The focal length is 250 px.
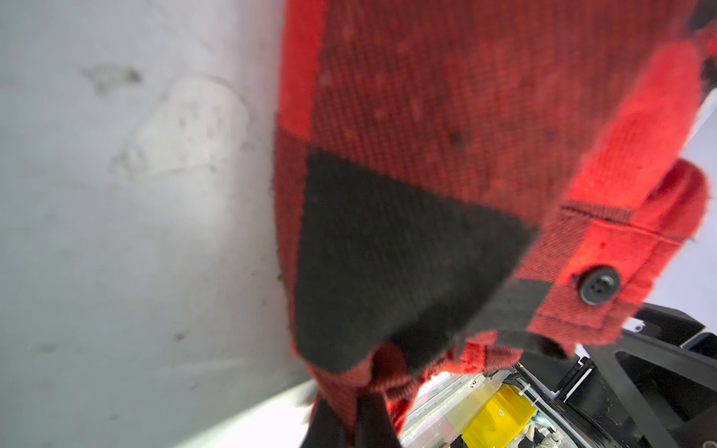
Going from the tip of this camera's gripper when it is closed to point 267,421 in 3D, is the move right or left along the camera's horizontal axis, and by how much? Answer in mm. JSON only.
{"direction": "left", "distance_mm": 30}

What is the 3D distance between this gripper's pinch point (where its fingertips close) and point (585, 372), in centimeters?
41.7

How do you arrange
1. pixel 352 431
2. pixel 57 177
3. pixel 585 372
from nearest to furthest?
pixel 57 177, pixel 352 431, pixel 585 372

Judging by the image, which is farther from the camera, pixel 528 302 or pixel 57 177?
pixel 528 302

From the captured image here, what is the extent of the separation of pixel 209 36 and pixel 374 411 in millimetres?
79

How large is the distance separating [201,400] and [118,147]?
0.208 ft

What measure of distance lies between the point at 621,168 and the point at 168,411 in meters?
0.125

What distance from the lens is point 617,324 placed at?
8.2cm

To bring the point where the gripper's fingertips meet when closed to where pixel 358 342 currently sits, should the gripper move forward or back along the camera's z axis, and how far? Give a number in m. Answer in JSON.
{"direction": "back", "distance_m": 0.031}

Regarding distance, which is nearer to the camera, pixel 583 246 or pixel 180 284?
pixel 180 284

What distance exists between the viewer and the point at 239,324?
0.198 ft

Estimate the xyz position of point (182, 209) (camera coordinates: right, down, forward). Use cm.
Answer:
(-2.8, -0.2, 4.1)

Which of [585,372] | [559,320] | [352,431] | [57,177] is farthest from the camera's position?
[585,372]

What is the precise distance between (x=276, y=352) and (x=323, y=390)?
0.017m

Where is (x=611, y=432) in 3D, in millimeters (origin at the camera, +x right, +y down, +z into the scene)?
(292, 224, 284)

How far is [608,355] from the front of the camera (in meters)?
0.147

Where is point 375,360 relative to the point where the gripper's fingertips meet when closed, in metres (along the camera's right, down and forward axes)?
(0.007, -0.015, -0.025)

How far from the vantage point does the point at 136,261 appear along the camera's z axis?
0.041 m

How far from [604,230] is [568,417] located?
0.386 m

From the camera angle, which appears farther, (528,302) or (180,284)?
(528,302)

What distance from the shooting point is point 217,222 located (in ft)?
0.147

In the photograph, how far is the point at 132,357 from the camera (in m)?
0.049

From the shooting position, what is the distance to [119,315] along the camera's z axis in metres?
0.043

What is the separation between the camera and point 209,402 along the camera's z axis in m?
0.069

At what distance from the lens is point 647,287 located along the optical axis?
77 millimetres

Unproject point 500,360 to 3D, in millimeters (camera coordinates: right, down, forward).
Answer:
(58, 52, 99)
